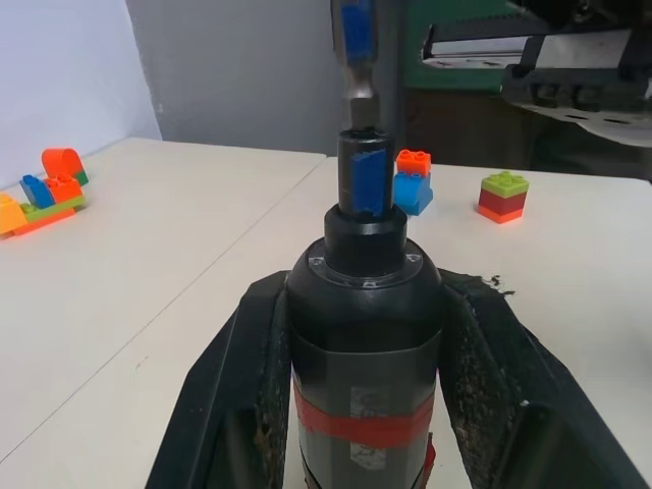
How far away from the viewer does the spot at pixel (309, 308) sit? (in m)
0.076

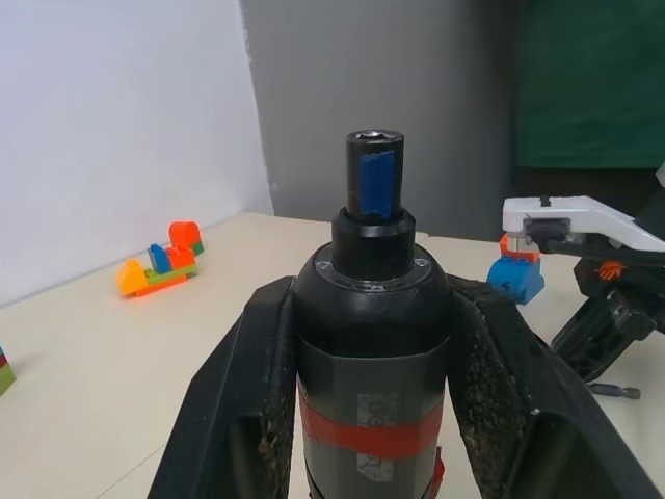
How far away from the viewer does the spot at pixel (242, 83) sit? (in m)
0.795

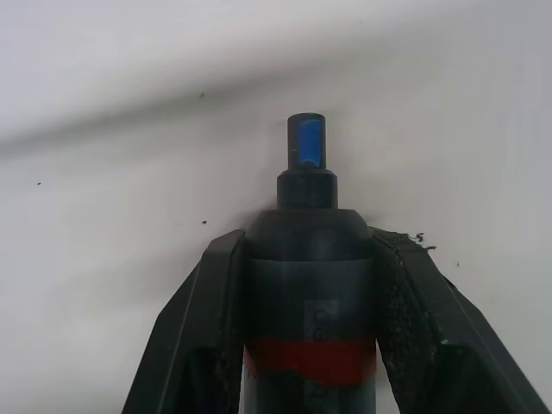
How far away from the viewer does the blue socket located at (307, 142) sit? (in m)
0.095

